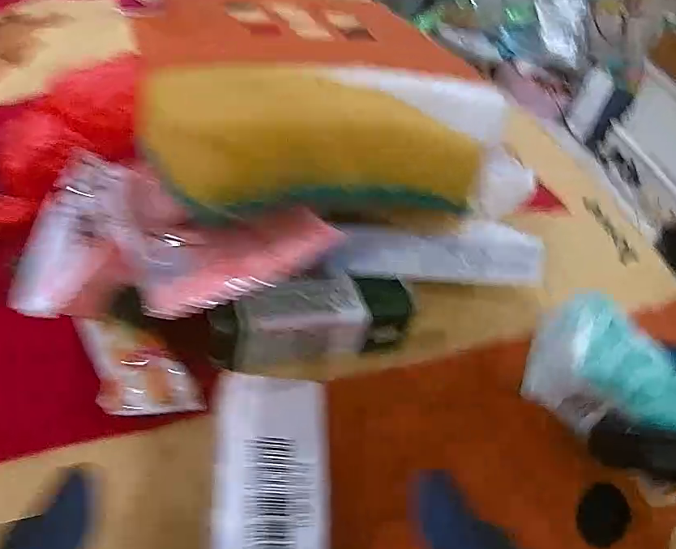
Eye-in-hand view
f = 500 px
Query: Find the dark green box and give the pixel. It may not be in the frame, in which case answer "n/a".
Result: (313,315)
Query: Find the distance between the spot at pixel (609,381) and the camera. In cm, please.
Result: Seen from the camera, the spot at pixel (609,381) lies at a depth of 14.0 cm.
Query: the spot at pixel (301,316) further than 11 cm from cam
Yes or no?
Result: yes
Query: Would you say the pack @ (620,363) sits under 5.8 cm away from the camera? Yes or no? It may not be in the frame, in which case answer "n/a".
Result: no
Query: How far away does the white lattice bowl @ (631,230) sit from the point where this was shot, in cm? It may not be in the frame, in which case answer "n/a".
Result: n/a
